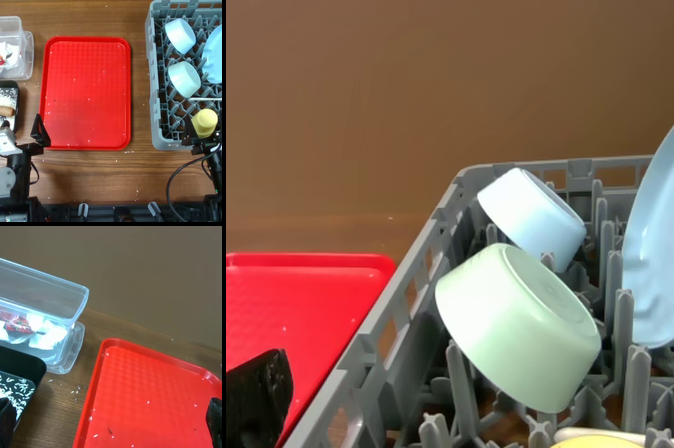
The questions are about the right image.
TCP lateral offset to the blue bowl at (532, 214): Right: 0.043 metres.
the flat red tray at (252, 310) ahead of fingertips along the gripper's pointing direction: 0.299 metres.
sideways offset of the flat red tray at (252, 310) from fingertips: Left: 0.263 metres.
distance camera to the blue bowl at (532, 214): 0.363 metres.
